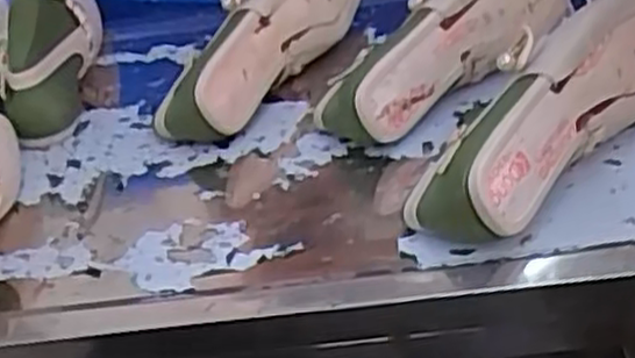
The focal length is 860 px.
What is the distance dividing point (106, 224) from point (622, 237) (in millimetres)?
341

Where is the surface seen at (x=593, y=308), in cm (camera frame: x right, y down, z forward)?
(15.1, 7.1, 46.2)

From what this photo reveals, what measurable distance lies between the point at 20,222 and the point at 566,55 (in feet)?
1.305

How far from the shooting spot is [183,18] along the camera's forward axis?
0.890m

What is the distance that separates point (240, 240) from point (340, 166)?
9.7cm

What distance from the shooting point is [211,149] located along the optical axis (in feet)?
2.140

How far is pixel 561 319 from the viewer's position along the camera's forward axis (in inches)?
18.43

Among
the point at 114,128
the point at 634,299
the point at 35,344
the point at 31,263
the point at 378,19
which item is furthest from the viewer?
the point at 378,19

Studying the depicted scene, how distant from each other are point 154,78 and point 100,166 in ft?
0.463

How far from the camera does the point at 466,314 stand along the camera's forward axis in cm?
47.1

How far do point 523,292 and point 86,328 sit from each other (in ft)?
0.819

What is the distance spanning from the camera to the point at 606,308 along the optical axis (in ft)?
1.518

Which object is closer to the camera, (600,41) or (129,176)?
(600,41)

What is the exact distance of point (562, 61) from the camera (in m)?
0.495

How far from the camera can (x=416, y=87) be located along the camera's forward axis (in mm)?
594

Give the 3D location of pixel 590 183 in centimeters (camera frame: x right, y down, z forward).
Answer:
(17.0, 0.2, 52.6)

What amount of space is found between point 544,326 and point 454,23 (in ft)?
0.765

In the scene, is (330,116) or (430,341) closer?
(430,341)

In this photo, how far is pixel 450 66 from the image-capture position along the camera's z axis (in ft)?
1.972

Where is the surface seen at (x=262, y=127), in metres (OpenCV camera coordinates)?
(-0.042, -0.040, 0.667)

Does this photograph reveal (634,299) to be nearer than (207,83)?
Yes

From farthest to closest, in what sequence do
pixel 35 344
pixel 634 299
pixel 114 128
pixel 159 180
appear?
pixel 114 128
pixel 159 180
pixel 35 344
pixel 634 299

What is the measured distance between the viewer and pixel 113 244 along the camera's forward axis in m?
0.576
